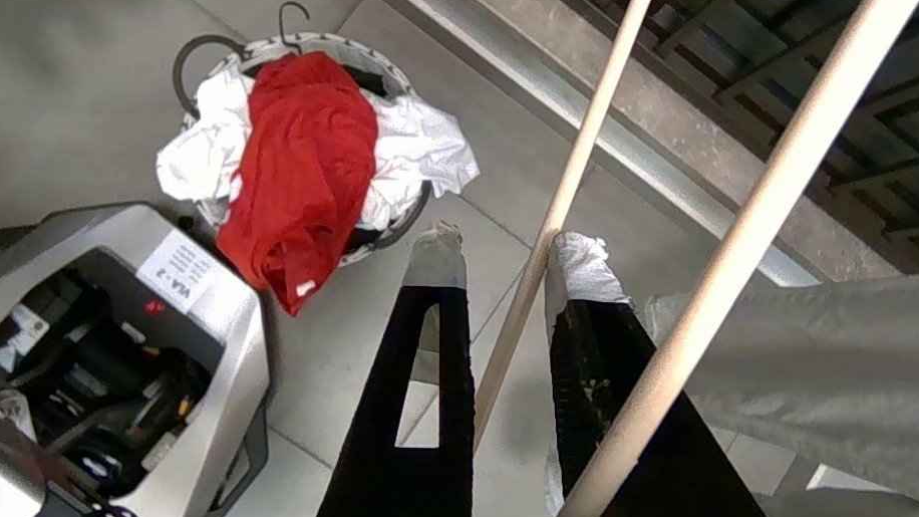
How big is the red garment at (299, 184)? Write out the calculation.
Physical size ≈ 38.7 cm
Endpoints: (274, 294), (329, 58)
Size in pixels = √((329 - 274)² + (294 - 58)²) = 242 px
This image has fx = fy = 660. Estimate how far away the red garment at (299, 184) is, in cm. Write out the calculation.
Depth = focal length · physical size / size in pixels = 660 · 38.7 / 242 = 105.5 cm
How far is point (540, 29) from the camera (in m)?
1.175
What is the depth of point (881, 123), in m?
1.000
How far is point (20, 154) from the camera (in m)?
1.306
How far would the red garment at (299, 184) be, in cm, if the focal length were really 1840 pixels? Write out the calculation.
Depth = focal length · physical size / size in pixels = 1840 · 38.7 / 242 = 294.2 cm
